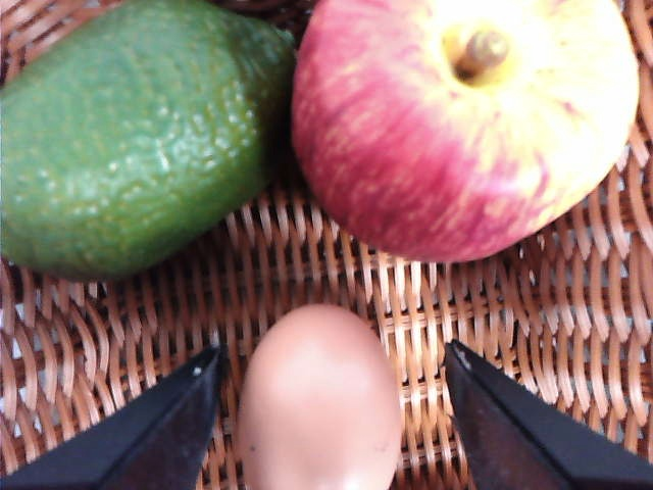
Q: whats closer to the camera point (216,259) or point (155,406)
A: For point (216,259) versus point (155,406), closer to the camera is point (155,406).
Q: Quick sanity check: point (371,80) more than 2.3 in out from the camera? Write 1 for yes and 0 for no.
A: 1
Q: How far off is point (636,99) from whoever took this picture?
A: Judging by eye, point (636,99) is 3.3 in from the camera.
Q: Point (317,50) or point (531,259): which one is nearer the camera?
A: Checking point (317,50) against point (531,259), the one with less depth is point (317,50).
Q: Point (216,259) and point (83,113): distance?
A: Point (83,113) lies at a distance from point (216,259) of about 2.5 in.
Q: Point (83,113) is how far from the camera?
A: The picture puts point (83,113) at a depth of 3.4 in.
